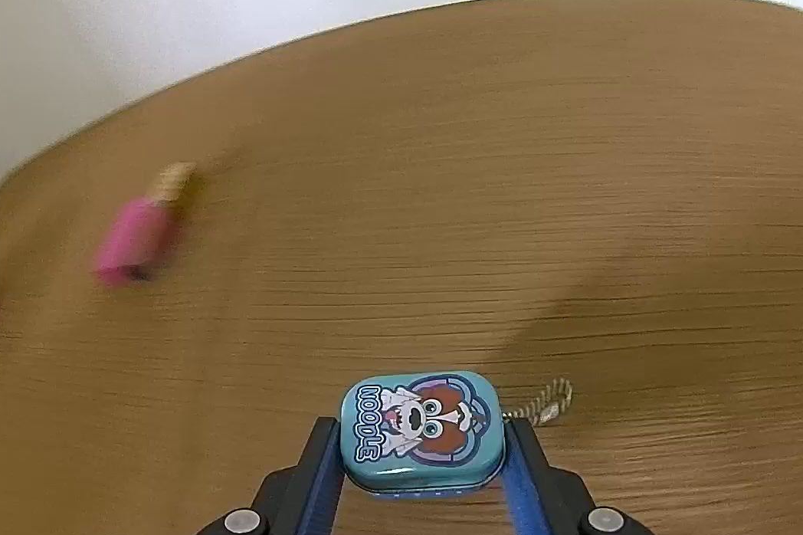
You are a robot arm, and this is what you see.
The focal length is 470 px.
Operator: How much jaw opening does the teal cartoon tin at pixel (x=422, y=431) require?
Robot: 39 millimetres.
